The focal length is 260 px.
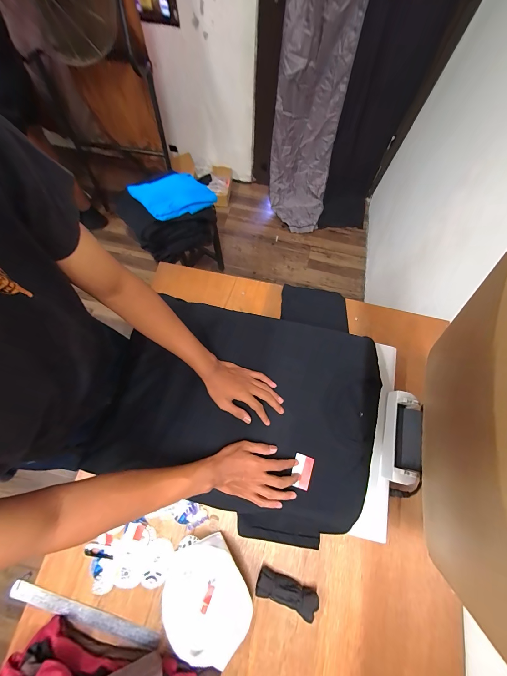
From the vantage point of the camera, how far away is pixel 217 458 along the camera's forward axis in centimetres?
49.6

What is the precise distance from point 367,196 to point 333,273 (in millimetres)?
940

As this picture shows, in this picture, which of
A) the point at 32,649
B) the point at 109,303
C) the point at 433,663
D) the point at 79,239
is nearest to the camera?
the point at 79,239

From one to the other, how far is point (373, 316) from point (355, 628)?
72.5 centimetres

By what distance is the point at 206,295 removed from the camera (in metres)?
0.793

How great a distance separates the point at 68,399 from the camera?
1.348 feet

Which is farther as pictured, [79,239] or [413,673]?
[413,673]

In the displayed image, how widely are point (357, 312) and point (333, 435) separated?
39.6 centimetres

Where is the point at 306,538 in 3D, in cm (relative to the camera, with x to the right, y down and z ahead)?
(11.8, 44.8, 57.2)

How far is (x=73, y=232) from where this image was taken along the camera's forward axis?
31.6 centimetres

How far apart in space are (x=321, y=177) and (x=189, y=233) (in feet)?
4.103

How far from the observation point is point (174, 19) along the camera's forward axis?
1.231 m

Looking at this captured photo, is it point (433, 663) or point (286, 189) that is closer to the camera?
point (433, 663)

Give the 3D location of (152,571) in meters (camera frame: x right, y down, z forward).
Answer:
(-0.217, 0.503, 0.552)

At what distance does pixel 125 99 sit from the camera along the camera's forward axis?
1.300 m

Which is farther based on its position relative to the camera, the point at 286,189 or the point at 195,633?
the point at 286,189

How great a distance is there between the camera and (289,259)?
177.4 cm

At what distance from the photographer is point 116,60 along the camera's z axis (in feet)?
3.910

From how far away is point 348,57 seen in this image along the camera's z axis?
124.6 centimetres

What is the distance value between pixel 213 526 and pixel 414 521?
46.7cm

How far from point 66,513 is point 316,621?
21.91 inches

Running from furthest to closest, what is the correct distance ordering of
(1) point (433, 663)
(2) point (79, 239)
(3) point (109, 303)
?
(1) point (433, 663)
(3) point (109, 303)
(2) point (79, 239)

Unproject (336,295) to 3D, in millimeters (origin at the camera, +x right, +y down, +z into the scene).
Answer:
(254, -130, 790)
